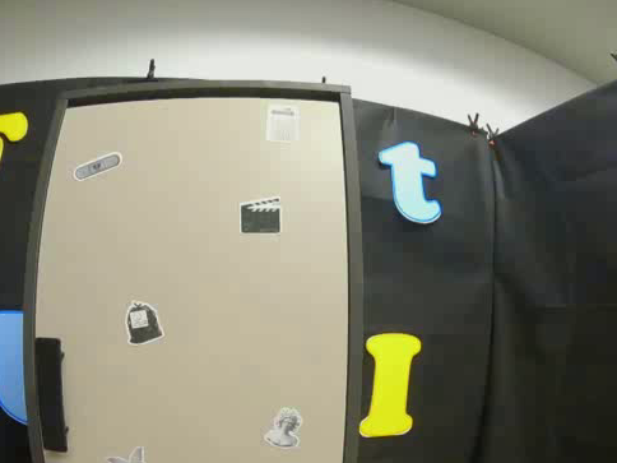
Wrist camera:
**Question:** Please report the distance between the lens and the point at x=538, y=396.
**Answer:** 0.852 m.

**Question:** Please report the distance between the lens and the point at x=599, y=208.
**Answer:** 0.806 m.

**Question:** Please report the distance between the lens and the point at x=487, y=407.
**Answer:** 1.001 m.

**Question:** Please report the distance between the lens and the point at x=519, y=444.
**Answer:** 0.837 m.

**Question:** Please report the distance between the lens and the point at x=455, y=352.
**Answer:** 1.169 m.

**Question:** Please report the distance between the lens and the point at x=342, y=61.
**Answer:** 1.500 m.

